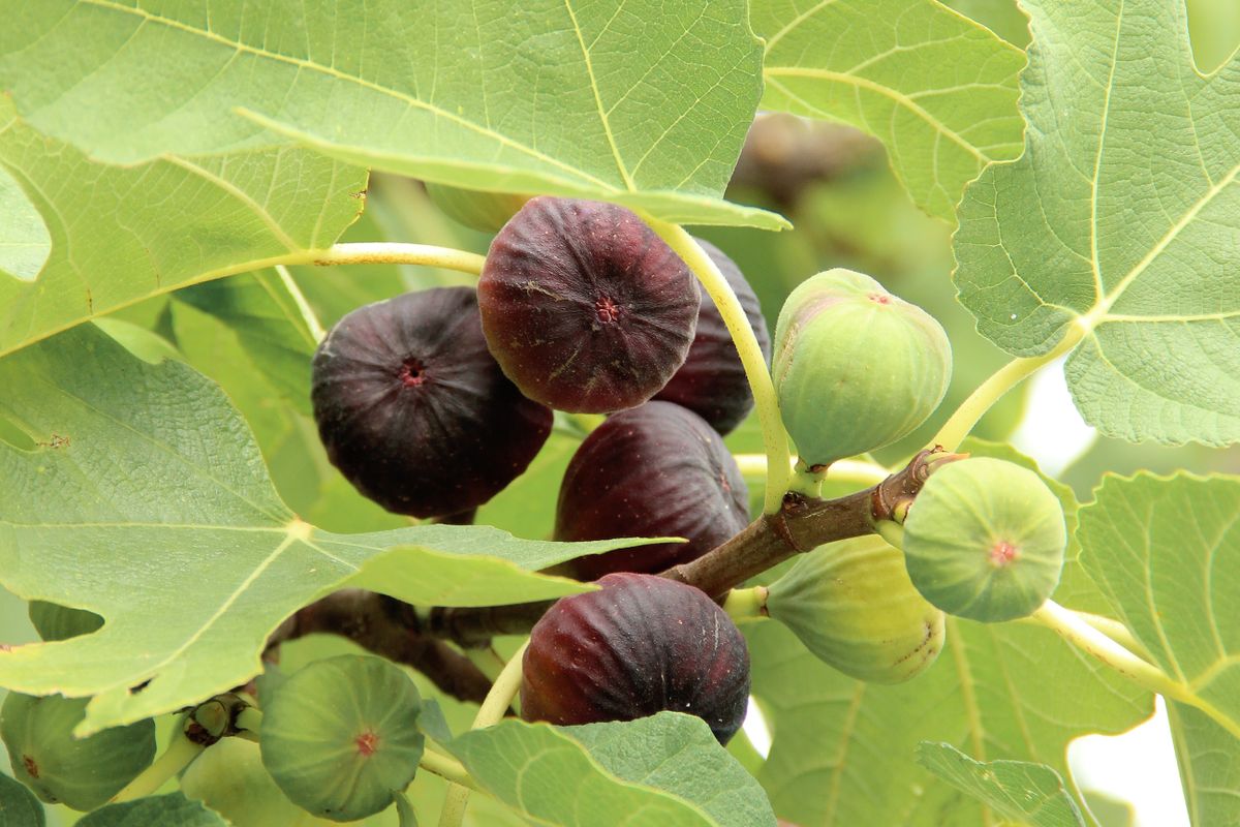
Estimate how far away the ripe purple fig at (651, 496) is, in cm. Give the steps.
Edge pixels: (558, 491), (747, 490)
Real size ~ 3.9 cm
Size in pixels = sqrt((747 - 558)**2 + (491 - 490)**2) = 189 px
Focal length ~ 4690 px
Depth = focal length * real size / size in pixels = 4690 * 3.9 / 189 = 96.8 cm
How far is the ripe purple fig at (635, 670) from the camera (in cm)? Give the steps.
Edge pixels: (521, 661), (750, 661)
Real size ~ 4.5 cm
Size in pixels = 750 - 521 = 229 px
Depth = focal length * real size / size in pixels = 4690 * 4.5 / 229 = 92.2 cm
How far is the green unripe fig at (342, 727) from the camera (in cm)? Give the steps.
Edge pixels: (342, 655), (341, 821)
Real size ~ 3.3 cm
Size in pixels = sqrt((342 - 341)**2 + (821 - 655)**2) = 166 px
Depth = focal length * real size / size in pixels = 4690 * 3.3 / 166 = 93.2 cm
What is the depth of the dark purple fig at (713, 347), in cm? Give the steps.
Edge pixels: (735, 262), (694, 414)
Real size ~ 3.3 cm
Size in pixels = sqrt((735 - 694)**2 + (414 - 262)**2) = 157 px
Depth = focal length * real size / size in pixels = 4690 * 3.3 / 157 = 98.6 cm
